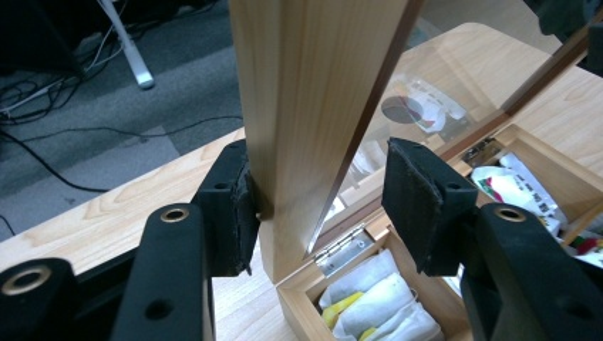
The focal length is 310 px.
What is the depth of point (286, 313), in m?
0.20
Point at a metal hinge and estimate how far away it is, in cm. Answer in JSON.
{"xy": [346, 249], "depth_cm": 19.0}
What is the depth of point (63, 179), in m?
1.14
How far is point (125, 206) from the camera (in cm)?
29.7
